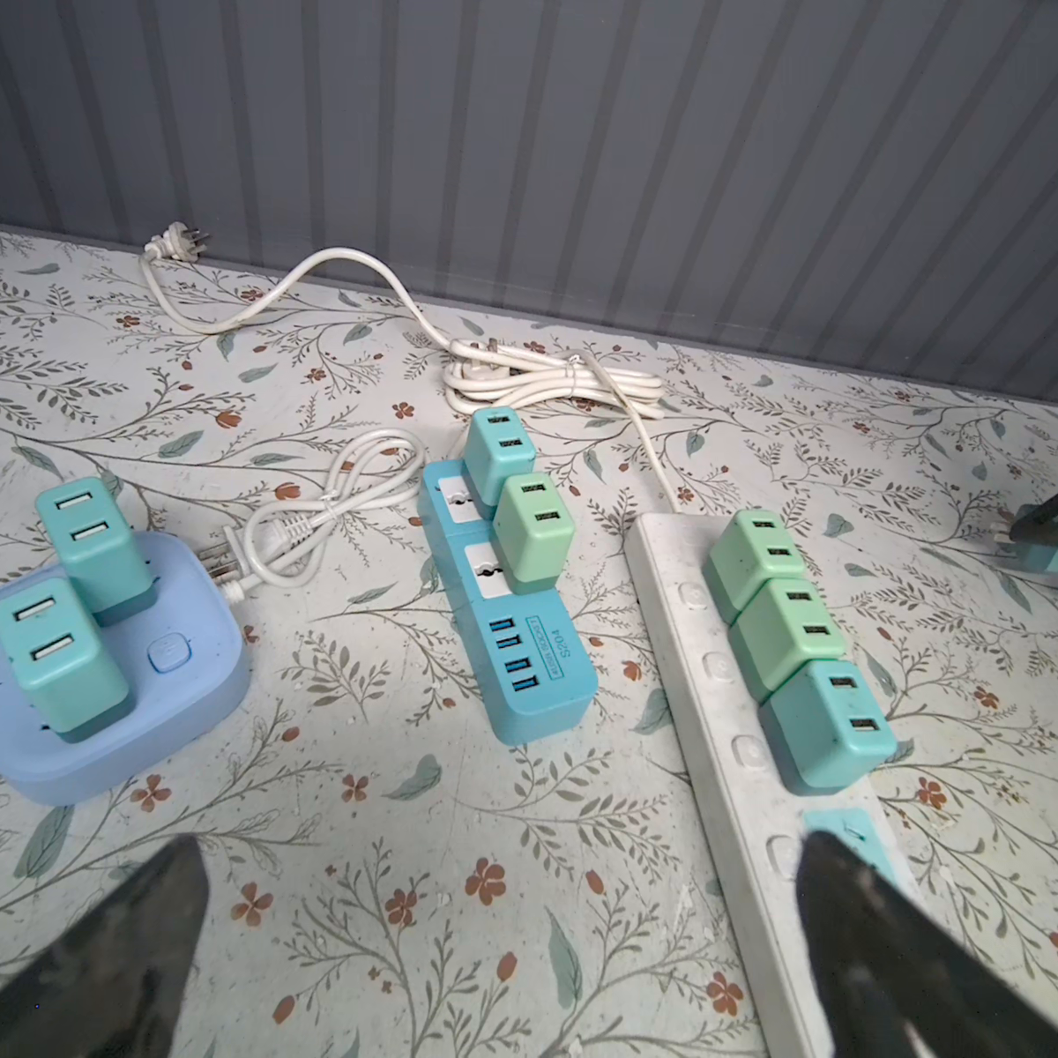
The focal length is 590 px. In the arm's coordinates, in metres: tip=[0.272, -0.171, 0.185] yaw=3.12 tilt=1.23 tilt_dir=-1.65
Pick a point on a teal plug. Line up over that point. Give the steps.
Teal plug: pixel (78, 512)
Spot straight below the gripper: (410, 1020)
Error right in the image ≈ -0.153 m
Error up in the image ≈ 0.142 m
Image right, in the arm's axes = (cos(yaw), sin(yaw)) = (cos(3.12), sin(3.12)) = (-1.000, 0.022)
Image up, in the arm's axes = (-sin(yaw), cos(yaw)) = (-0.022, -1.000)
Move = error right × image right + error up × image up = -0.153 × (-1.000, 0.022) + 0.142 × (-0.022, -1.000) = (0.150, -0.145) m
Target = tip + move = (0.272, -0.171) + (0.150, -0.145) = (0.422, -0.316) m
Distance to move = √(0.150² + (-0.145)²) = 0.209 m
Lined up before the move (within 0.02 m)? 0.209 ≥ 0.02, so no
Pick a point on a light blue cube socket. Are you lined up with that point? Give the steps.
Light blue cube socket: pixel (825, 725)
Spot straight below the gripper: (410, 1020)
Error right in the image ≈ 0.159 m
Error up in the image ≈ 0.085 m
Image right, in the arm's axes = (cos(yaw), sin(yaw)) = (cos(3.12), sin(3.12)) = (-1.000, 0.022)
Image up, in the arm's axes = (-sin(yaw), cos(yaw)) = (-0.022, -1.000)
Move = error right × image right + error up × image up = 0.159 × (-1.000, 0.022) + 0.085 × (-0.022, -1.000) = (-0.161, -0.082) m
Target = tip + move = (0.272, -0.171) + (-0.161, -0.082) = (0.111, -0.253) m
Distance to move = √((-0.161)² + (-0.082)²) = 0.181 m
Lined up (within 0.02 m)? 0.181 ≥ 0.02, so no
